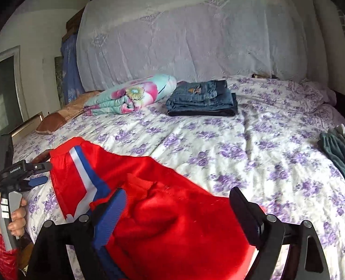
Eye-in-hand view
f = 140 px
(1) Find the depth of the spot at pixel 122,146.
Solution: approx. 0.368 m
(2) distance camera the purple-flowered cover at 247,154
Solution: approx. 0.266 m
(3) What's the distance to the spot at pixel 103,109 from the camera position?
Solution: approx. 0.666 m
